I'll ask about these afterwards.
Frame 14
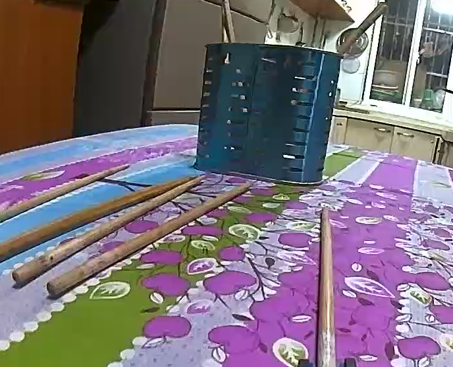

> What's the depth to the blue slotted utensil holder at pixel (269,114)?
15.9 inches
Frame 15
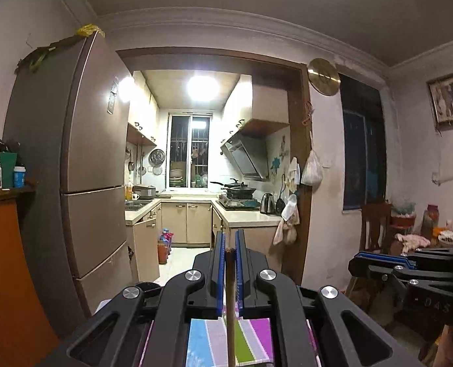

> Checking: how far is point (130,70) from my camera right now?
56.3 inches
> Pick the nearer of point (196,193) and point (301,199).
point (301,199)
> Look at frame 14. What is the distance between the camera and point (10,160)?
20.2 inches
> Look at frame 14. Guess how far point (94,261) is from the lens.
7.8 inches
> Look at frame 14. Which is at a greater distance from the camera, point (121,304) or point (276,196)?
point (276,196)
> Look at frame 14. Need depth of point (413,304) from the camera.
7.0 inches
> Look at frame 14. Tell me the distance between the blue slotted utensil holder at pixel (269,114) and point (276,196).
3.7 inches
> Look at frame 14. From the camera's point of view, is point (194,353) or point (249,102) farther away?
point (249,102)
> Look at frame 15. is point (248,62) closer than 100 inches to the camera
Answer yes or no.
yes
